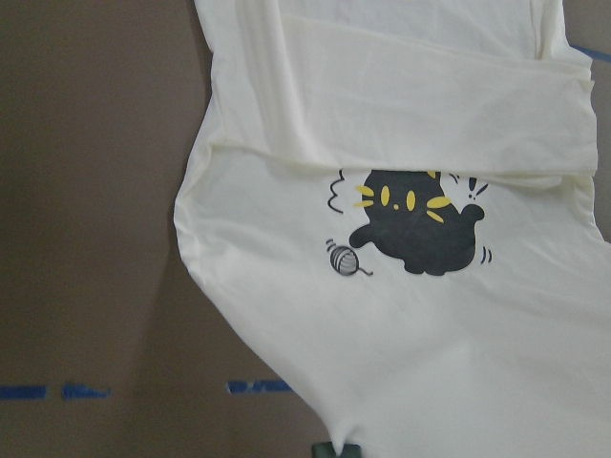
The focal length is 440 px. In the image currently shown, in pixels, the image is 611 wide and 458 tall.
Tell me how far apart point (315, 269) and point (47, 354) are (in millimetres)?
226

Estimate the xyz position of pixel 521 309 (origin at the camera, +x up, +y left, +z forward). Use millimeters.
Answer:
(-81, -223, 458)

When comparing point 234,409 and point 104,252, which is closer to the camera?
point 104,252

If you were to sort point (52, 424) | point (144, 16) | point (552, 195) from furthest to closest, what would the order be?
point (552, 195) → point (144, 16) → point (52, 424)

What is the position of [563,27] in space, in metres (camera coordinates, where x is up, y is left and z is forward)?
(0.232, -0.292, 0.500)

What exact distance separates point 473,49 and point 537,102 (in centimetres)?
9.6

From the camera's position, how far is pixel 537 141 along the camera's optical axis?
485mm

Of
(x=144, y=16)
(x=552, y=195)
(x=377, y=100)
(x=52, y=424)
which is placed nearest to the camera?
(x=52, y=424)

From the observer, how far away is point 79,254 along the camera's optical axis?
35.4 centimetres

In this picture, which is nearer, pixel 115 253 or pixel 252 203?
pixel 115 253

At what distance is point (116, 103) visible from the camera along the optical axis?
36.5 centimetres

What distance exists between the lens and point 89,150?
357 millimetres

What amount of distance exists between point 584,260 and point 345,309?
299 millimetres

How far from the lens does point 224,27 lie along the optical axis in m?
0.389

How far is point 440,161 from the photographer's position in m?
0.446

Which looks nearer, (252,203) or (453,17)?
(252,203)

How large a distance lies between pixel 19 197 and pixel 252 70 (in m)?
0.215

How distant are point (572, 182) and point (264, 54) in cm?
36.9

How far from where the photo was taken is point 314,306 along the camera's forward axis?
1.282 ft

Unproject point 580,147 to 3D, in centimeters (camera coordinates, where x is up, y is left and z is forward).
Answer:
(9.5, -30.9, 49.8)

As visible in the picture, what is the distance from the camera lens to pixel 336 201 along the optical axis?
0.413 m

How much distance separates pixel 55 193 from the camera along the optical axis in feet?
1.146

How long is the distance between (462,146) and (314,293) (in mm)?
217
